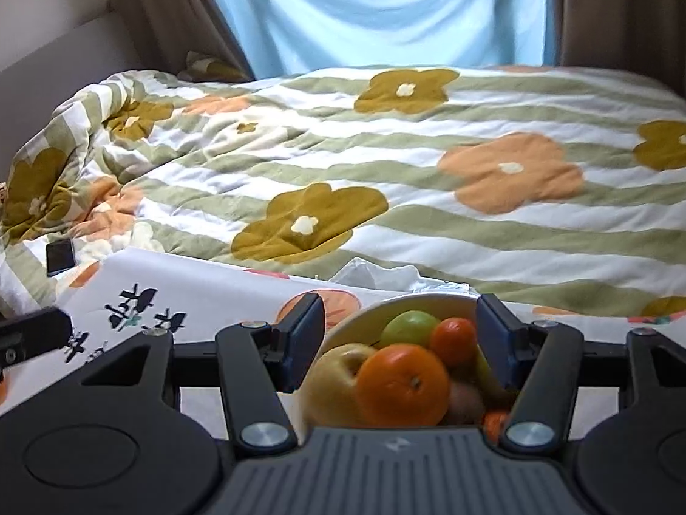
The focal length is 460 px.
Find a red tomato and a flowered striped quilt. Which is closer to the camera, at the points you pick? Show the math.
Red tomato: at (455, 336), depth ≈ 30.7 cm
Flowered striped quilt: at (580, 191), depth ≈ 80.9 cm
Comparison: 30.7 < 80.9
Answer: red tomato
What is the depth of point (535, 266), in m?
0.680
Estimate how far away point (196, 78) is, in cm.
170.8
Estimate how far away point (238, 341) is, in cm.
9.0
